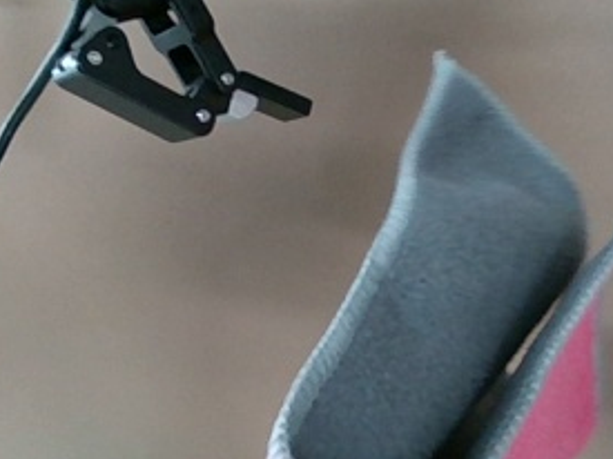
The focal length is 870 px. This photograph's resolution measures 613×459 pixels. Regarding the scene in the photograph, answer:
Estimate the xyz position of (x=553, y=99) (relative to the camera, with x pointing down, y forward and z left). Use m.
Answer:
(-0.081, 0.531, -0.154)

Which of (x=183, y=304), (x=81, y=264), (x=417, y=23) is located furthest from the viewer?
(x=81, y=264)

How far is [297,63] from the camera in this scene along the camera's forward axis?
0.62 meters

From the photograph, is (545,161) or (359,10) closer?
(545,161)

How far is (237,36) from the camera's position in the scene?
0.65 m

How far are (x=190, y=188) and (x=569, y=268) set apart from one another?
520 millimetres

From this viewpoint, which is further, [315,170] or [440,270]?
[315,170]

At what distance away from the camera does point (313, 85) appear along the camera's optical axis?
619 mm

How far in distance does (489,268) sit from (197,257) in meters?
0.53

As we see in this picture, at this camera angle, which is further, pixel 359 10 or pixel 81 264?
pixel 81 264

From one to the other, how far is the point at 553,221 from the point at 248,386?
522 mm

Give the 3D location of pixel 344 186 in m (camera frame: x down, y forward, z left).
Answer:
(-0.031, 0.617, -0.028)

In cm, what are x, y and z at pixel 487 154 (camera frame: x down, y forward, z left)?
(-1.6, 18.9, -4.0)

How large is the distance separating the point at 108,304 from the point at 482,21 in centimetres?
40.3

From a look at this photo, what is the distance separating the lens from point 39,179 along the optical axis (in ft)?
2.55

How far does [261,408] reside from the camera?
682mm

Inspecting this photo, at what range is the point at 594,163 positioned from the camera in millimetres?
523

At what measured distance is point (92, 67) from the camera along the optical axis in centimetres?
31.2

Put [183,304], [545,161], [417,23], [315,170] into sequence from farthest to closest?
[183,304] → [315,170] → [417,23] → [545,161]

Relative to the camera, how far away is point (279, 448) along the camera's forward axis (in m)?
0.15

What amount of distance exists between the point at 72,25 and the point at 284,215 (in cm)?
34.3

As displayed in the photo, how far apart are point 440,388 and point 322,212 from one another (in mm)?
457

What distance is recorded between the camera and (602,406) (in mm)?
540
